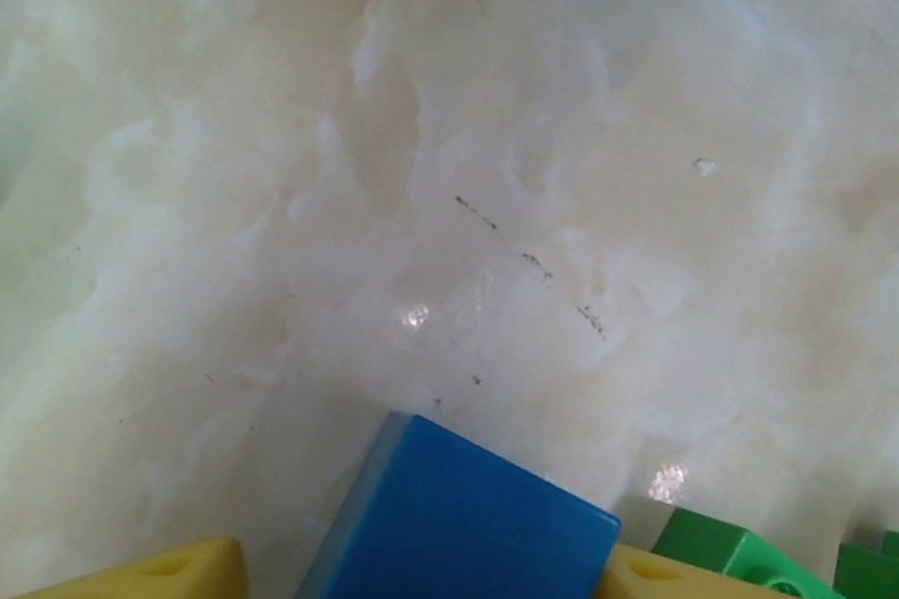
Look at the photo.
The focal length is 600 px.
Input: How far must I translate sideways so my jaws align with the green lego at pixel <733, 560>? Roughly is fine.
Output: right by 5 cm
Input: how far from the blue lego at pixel <453, 567> are the gripper tips right now
Roughly is fine.
Output: ~2 cm
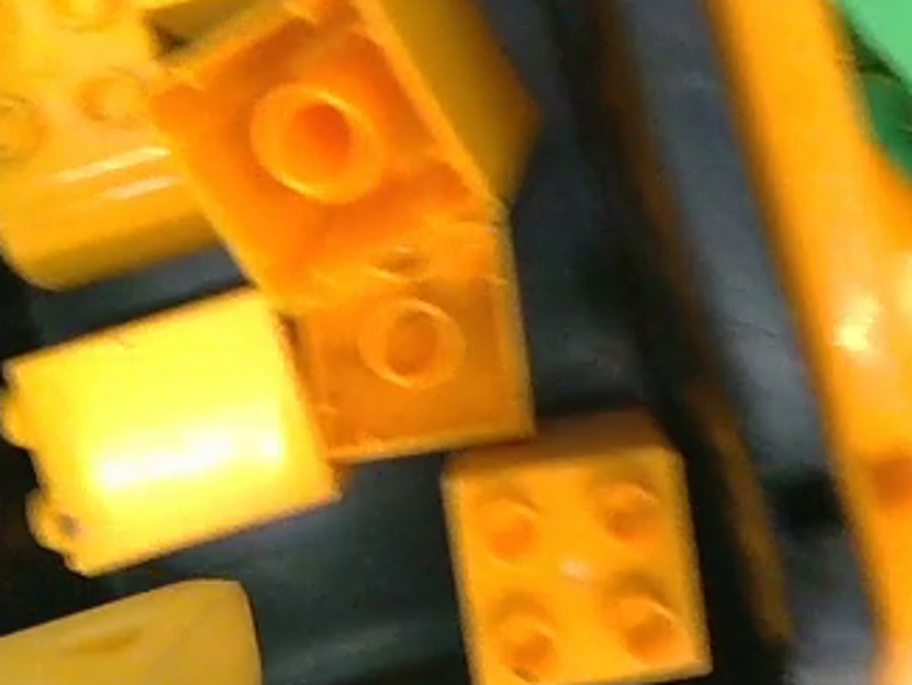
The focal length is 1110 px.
Input: how far from the orange bin at pixel <739, 65> are the gripper tips right now
Roughly is fine.
Output: ~6 cm
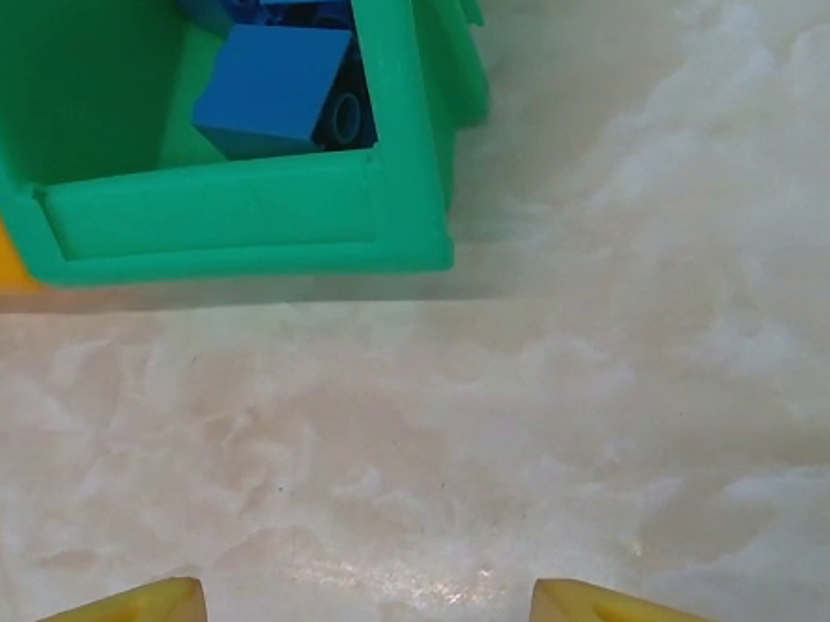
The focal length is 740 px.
Input: how far from the green bin at pixel <236, 219> are the gripper tips right now
Roughly is fine.
Output: ~11 cm
